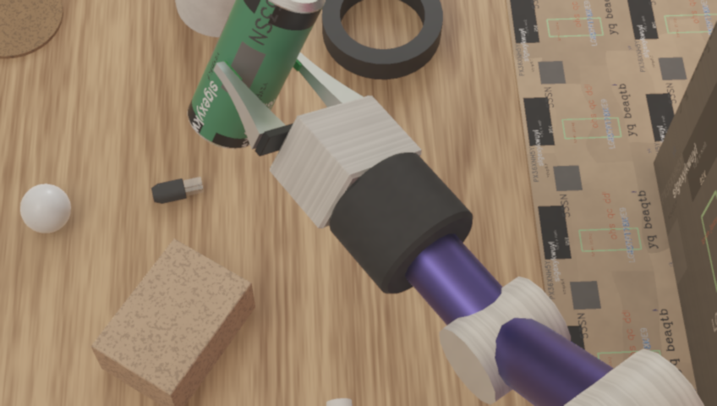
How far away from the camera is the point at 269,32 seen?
0.770 metres

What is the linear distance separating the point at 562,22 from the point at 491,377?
133.0cm

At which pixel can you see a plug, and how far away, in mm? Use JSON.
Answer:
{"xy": [176, 189], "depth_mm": 993}

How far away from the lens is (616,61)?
1905mm

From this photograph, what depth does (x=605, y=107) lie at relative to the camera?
73.33 inches

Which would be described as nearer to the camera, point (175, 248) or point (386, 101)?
point (175, 248)

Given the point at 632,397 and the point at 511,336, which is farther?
the point at 511,336

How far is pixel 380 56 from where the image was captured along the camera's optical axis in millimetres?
1048

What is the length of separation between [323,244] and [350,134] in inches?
9.45

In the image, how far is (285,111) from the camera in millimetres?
1048

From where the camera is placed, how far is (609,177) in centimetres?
180.3

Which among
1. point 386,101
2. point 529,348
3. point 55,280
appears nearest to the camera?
point 529,348

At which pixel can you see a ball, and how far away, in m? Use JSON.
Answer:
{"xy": [45, 208], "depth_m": 0.956}

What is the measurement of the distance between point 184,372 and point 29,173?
0.820 feet

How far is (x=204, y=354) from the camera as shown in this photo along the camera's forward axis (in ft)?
2.945

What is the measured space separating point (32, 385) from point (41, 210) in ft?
0.453

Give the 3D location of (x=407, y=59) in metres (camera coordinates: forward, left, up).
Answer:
(1.046, -0.042, 0.125)

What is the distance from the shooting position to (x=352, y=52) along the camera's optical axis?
1.049 meters

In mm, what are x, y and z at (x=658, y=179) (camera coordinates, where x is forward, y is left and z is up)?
(1792, -447, 35)
